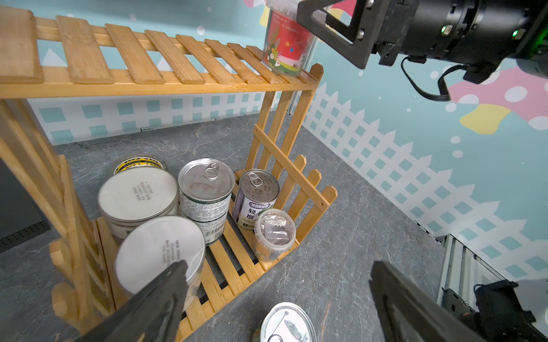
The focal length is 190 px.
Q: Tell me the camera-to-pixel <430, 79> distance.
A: 0.527 m.
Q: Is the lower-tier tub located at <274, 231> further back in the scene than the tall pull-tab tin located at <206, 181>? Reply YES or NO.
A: YES.
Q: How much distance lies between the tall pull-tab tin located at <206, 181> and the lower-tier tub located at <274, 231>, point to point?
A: 0.131 m.
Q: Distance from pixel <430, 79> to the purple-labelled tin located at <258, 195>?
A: 0.567 m.
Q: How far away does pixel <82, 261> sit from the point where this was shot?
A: 0.163 m.
